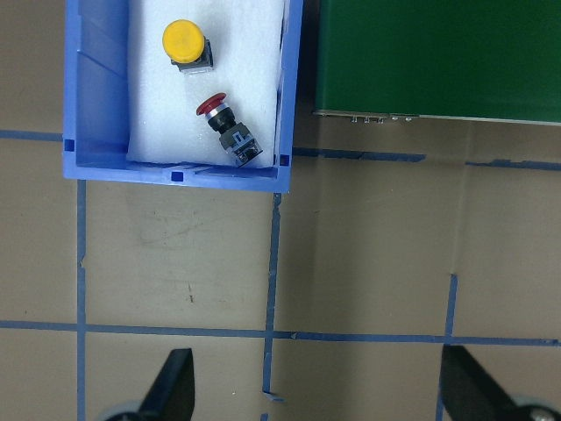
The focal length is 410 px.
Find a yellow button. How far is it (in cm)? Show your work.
Location: (184, 39)
Opposite edges: (173, 22), (193, 61)
Size in pixels = √((193 - 173)² + (61 - 22)²) = 44 px
True size ≈ 3.9 cm
Distance from the camera = focal length × true size / size in pixels = 410 × 3.9 / 44 = 36.3 cm
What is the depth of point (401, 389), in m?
0.552
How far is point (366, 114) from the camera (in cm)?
43.1
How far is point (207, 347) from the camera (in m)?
0.530
